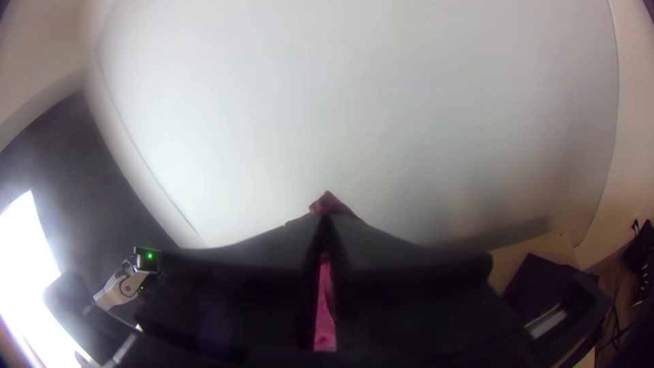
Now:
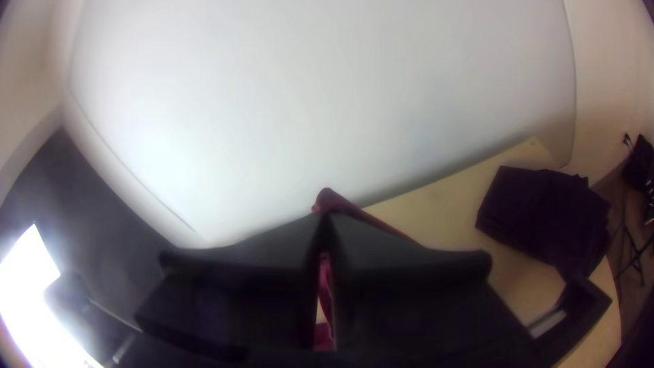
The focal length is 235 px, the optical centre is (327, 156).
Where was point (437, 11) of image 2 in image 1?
[516, 91]
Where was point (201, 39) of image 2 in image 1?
[258, 49]
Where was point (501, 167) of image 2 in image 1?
[528, 255]
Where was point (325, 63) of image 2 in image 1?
[394, 118]
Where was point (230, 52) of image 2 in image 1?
[290, 75]
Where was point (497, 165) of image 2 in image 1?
[525, 251]
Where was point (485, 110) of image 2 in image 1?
[526, 193]
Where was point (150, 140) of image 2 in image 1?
[173, 136]
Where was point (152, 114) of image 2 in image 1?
[181, 112]
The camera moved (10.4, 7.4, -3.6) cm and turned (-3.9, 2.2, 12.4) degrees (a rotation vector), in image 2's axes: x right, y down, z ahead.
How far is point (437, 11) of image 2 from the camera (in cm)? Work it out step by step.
Same point in image 1: (516, 91)
Lens distortion: too large to triangulate
Depth by eye ≈ 39.5 cm
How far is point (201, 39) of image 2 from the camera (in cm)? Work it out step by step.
Same point in image 1: (258, 49)
Lens distortion: too large to triangulate
Depth by eye ≈ 50.3 cm
